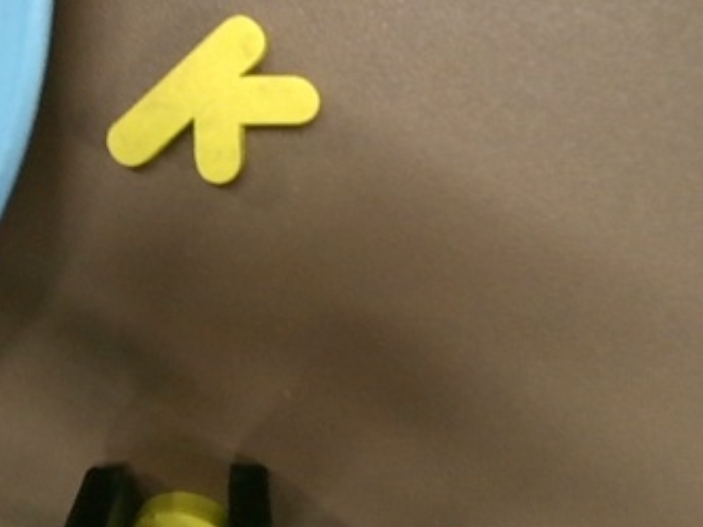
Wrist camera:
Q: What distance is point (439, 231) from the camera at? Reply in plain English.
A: The range from the camera to point (439, 231) is 14.9 centimetres.
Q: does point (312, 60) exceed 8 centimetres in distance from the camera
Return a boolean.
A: True
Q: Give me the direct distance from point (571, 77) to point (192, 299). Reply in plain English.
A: Going straight from point (571, 77) to point (192, 299) covers 7.6 centimetres.
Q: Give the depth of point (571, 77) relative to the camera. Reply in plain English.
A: Seen from the camera, point (571, 77) lies at a depth of 14.5 centimetres.
